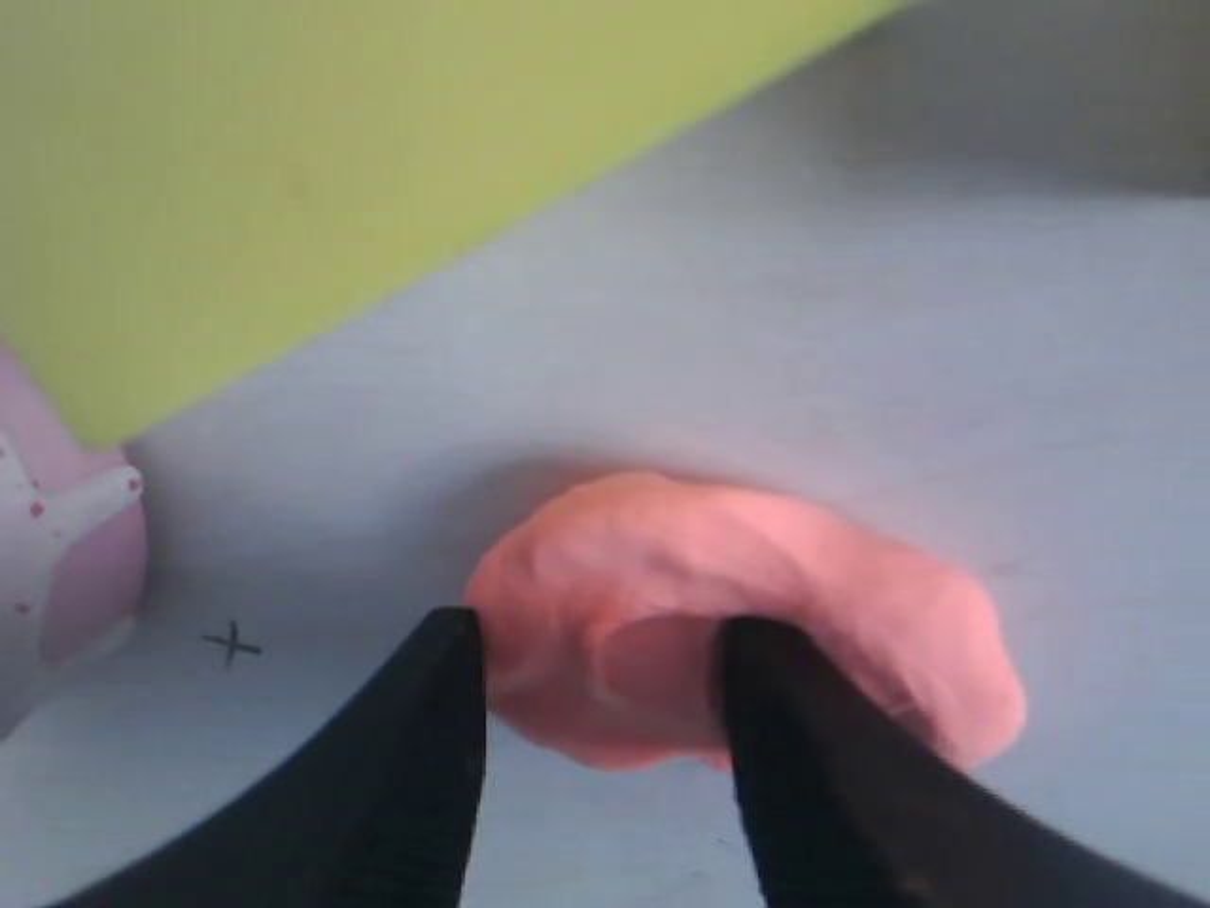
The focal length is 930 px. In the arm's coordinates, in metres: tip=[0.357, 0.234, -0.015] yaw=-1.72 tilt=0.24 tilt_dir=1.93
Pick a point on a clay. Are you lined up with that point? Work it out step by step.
Clay: pixel (602, 596)
Going straight down, the gripper lands at: (614, 679)
Gap right in the picture ≈ -0.002 m
Gap up in the picture ≈ 0.012 m
Picture right, in the arm's axes = (cos(yaw), sin(yaw)) = (cos(-1.72), sin(-1.72)) = (-0.149, -0.989)
Picture up, in the arm's axes = (-sin(yaw), cos(yaw)) = (0.989, -0.149)
Move = gap right × picture right + gap up × picture up = -0.002 × (-0.149, -0.989) + 0.012 × (0.989, -0.149) = (0.012, 0.000) m
Goal = tip + move = (0.357, 0.234) + (0.012, 0.000) = (0.369, 0.234) m
Length of the move = √(0.012² + 0.000²) = 0.012 m
Lined up (within 0.02 m)? 0.012 < 0.02, so yes
